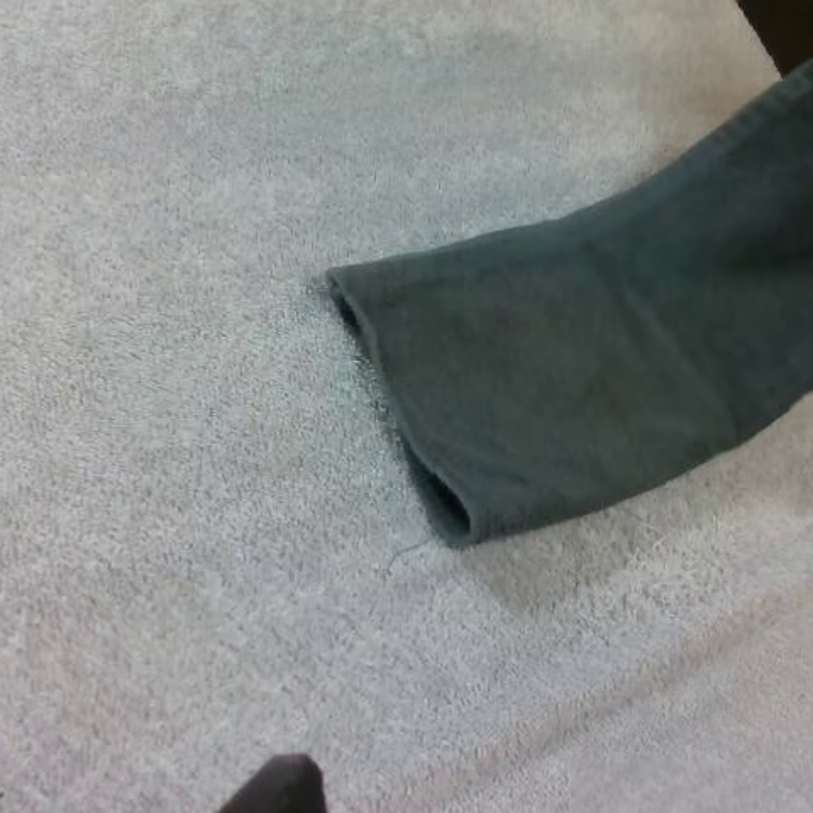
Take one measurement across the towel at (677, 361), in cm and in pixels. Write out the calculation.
Real span ≈ 12.3 cm
Edge pixels: (607, 200), (717, 452)
Apparent span = √((717 - 607)² + (452 - 200)²) = 275 px
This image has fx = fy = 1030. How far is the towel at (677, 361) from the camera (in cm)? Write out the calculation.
Distance = focal length × real span / apparent span = 1030 × 12.3 / 275 = 46.1 cm
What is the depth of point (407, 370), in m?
0.38
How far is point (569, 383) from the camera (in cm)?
41.9
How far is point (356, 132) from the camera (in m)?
0.41
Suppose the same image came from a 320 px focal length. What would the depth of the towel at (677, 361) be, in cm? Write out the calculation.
Distance = focal length × real span / apparent span = 320 × 12.3 / 275 = 14.3 cm
